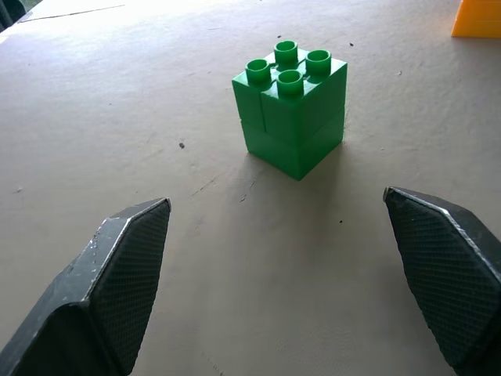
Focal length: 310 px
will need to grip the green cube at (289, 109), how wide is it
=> I'd estimate 1.8 inches.
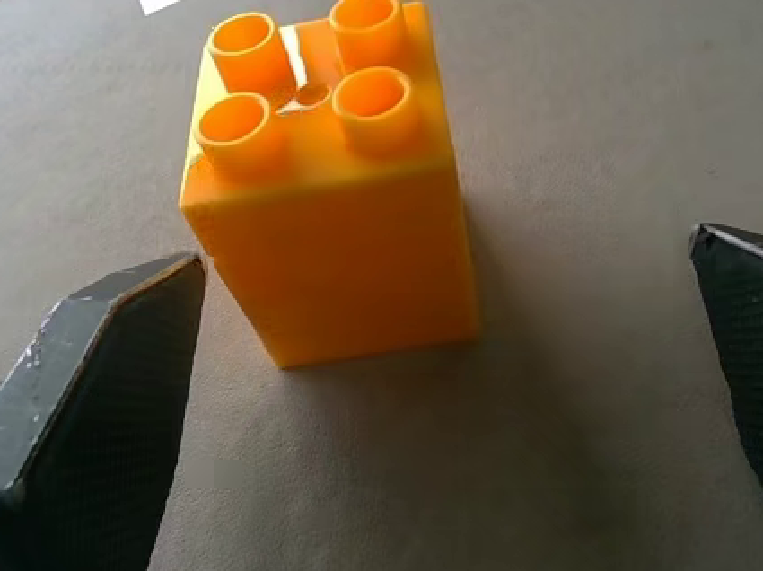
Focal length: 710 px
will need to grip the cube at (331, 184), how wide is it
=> I'd estimate 1.2 inches.
